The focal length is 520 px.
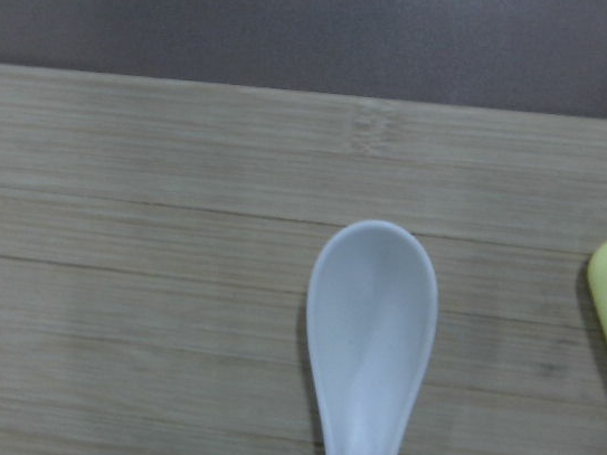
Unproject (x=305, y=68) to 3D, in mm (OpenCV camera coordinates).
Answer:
(1, -55, 179)

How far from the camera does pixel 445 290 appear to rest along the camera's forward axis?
0.523 ft

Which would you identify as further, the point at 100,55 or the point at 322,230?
the point at 100,55

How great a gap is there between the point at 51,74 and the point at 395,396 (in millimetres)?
150

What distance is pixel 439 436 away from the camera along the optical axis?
15.8 cm

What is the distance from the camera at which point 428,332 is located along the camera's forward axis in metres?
0.149

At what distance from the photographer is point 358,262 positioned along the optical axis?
15.0 cm

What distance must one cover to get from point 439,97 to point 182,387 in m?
0.128

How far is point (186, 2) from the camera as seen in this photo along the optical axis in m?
0.183

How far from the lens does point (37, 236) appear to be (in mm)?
170

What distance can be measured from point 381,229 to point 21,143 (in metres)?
0.121

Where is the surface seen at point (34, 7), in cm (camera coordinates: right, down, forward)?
(-9.7, -8.0, 18.6)

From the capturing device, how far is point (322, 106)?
16.4 cm

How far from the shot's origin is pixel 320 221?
6.42 inches

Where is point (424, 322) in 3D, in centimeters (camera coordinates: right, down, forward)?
(3.5, 2.7, 14.9)

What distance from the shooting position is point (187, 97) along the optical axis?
0.168m

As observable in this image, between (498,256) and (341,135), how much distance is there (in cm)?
6.1

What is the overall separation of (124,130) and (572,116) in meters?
0.143

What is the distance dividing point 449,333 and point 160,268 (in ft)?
0.306
